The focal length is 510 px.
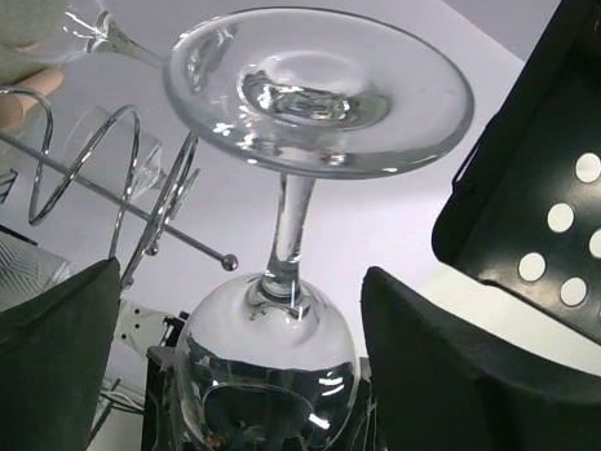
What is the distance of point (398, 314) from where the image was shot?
10.7 centimetres

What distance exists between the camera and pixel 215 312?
0.21 meters

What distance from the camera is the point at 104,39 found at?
1.080 ft

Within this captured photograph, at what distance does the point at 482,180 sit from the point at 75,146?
77.9 cm

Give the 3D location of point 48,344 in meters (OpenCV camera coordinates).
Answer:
(-0.050, 0.024, 0.096)

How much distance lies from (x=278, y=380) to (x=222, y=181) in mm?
824

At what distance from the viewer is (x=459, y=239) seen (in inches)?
15.13

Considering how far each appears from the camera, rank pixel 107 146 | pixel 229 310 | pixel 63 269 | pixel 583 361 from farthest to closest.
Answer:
pixel 583 361
pixel 107 146
pixel 63 269
pixel 229 310

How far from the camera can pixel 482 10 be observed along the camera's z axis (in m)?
1.01

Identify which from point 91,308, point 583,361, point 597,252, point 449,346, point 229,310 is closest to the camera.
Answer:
point 449,346

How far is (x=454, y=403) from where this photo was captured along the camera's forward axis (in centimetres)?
7.9

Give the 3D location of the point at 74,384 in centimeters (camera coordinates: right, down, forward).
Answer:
(-5.1, 3.6, 11.0)

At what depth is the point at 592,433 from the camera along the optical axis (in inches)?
2.04

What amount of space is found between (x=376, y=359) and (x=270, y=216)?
0.93 meters

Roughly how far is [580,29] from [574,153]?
0.09 metres

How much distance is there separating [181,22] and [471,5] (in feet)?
1.86

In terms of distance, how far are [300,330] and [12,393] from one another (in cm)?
13.7

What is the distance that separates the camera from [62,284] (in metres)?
0.12

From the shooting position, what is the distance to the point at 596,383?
0.221 ft

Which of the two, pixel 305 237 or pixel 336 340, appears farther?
pixel 305 237

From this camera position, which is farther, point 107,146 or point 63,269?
point 107,146

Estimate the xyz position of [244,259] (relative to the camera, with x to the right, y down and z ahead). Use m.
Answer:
(-0.118, 0.070, 1.061)

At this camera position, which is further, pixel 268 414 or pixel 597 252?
pixel 597 252
